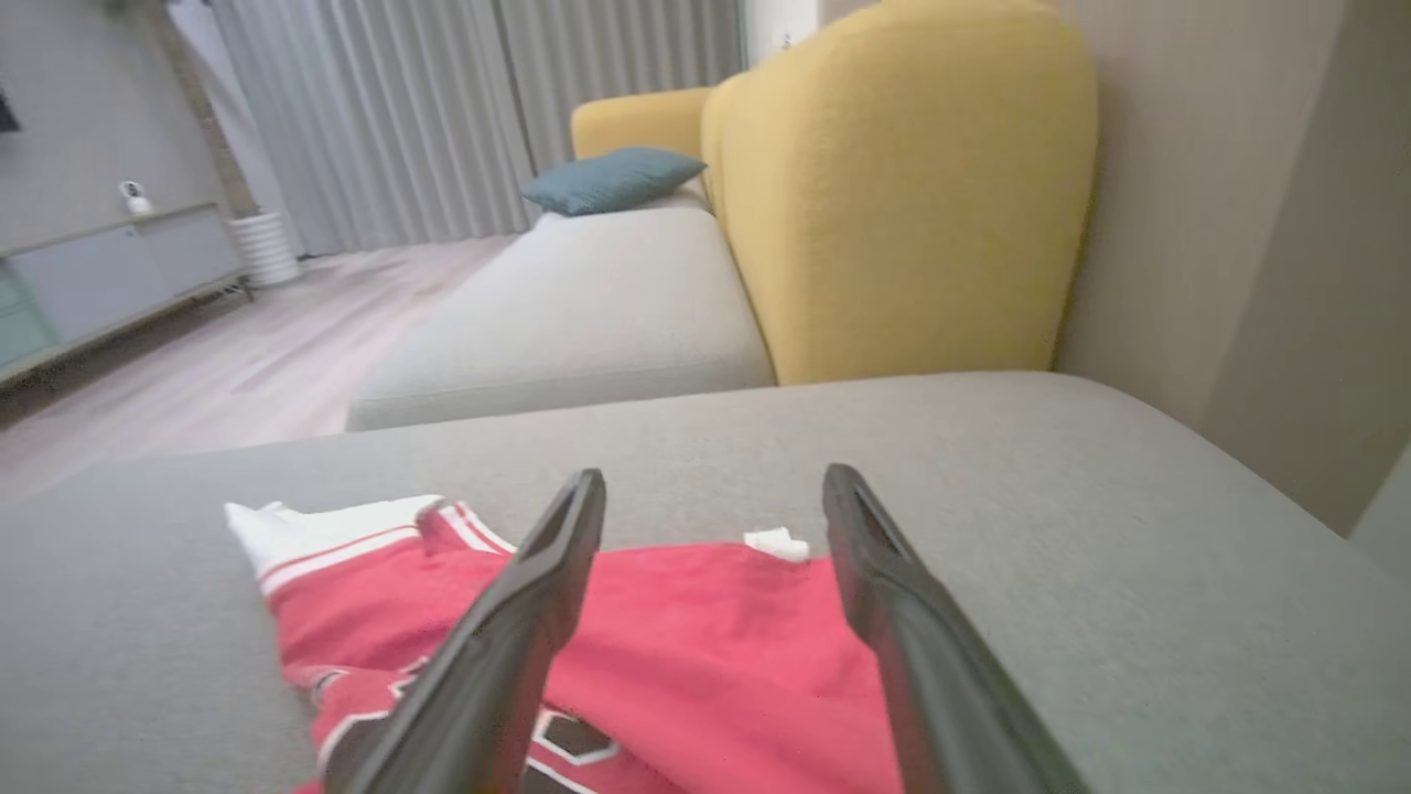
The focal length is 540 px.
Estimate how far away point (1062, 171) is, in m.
0.509
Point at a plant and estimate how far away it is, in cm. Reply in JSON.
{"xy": [217, 145], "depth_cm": 267.9}
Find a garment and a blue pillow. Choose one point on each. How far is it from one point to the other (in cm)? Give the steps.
Garment: at (712, 671), depth ≈ 19.7 cm
Blue pillow: at (604, 183), depth ≈ 161.6 cm
Difference across the image ≈ 90.7 cm
Depth difference = 161.6 − 19.7 = 141.9 cm
Total distance = √(difference across the image² + depth difference²) = √(90.7² + 141.9²) = 168.4 cm
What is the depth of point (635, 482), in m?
0.374
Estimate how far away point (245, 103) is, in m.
3.156
